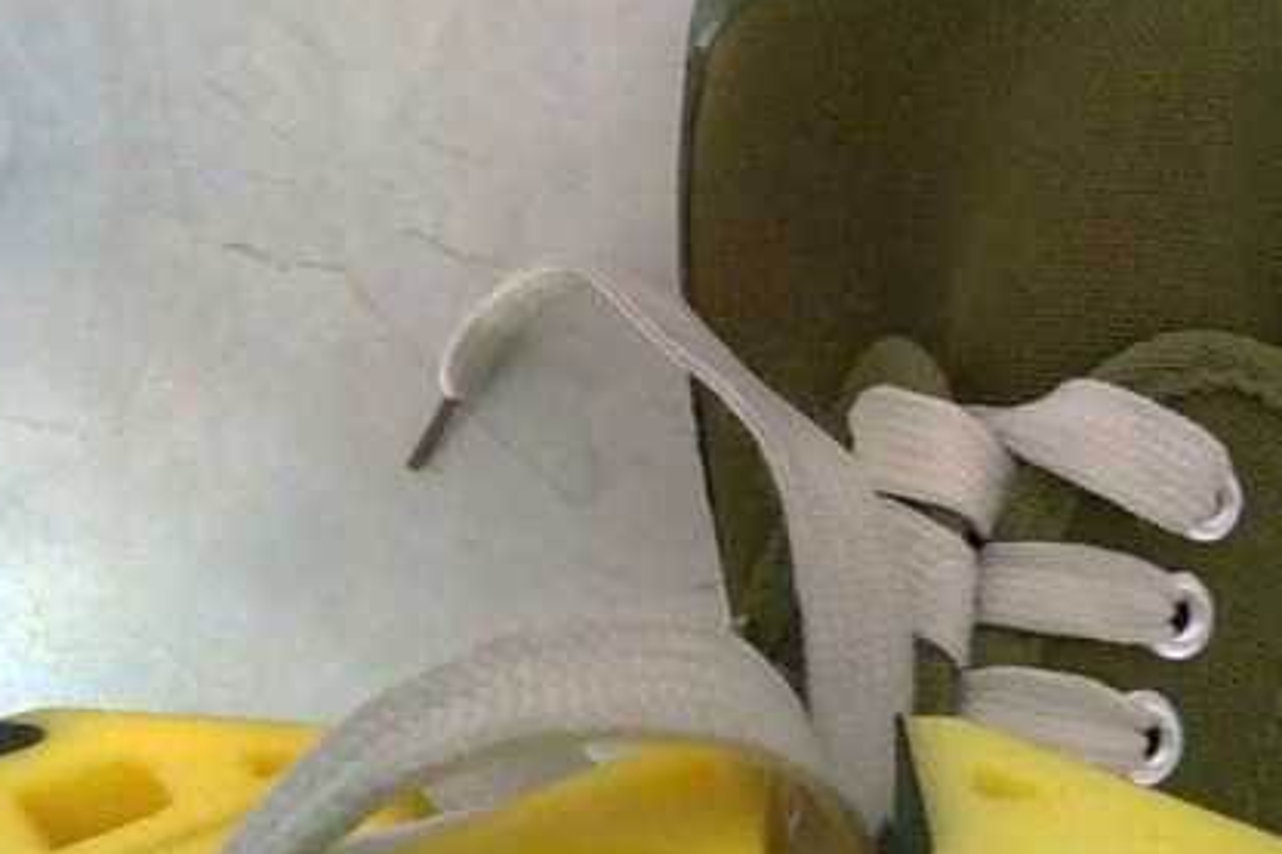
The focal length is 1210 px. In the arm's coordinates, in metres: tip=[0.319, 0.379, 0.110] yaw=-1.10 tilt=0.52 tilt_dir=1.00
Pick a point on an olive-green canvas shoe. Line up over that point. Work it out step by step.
Olive-green canvas shoe: at (1089, 69)
Where the gripper would land: (883, 722)
Gap right in the image ≈ 0.017 m
Gap up in the image ≈ 0.061 m
Image right, in the arm's axes = (cos(yaw), sin(yaw)) = (cos(-1.10), sin(-1.10)) = (0.454, -0.891)
Image up, in the arm's axes = (-sin(yaw), cos(yaw)) = (0.891, 0.454)
Move = gap right * image right + gap up * image up = 0.017 * (0.454, -0.891) + 0.061 * (0.891, 0.454) = (0.062, 0.013) m
Target = tip + move = (0.319, 0.379) + (0.062, 0.013) = (0.381, 0.392) m
Distance to move = sqrt(0.062^2 + 0.013^2) = 0.063 m
Already lined up (within 0.02 m)? 0.063 >= 0.02, so no
